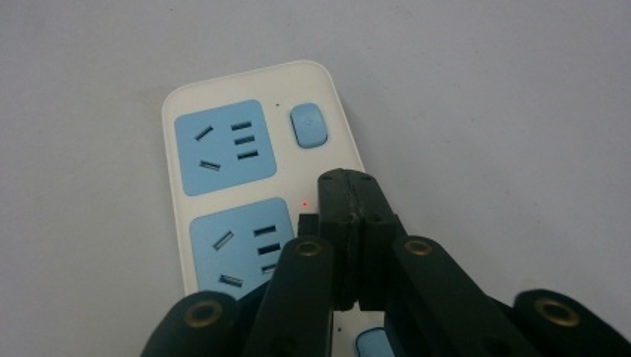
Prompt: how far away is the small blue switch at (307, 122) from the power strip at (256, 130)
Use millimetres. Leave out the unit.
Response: 19

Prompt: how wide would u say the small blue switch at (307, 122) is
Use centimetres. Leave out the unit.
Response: 1.1

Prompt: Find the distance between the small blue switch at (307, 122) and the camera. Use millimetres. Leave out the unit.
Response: 122

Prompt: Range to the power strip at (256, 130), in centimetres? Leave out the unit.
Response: 12.2

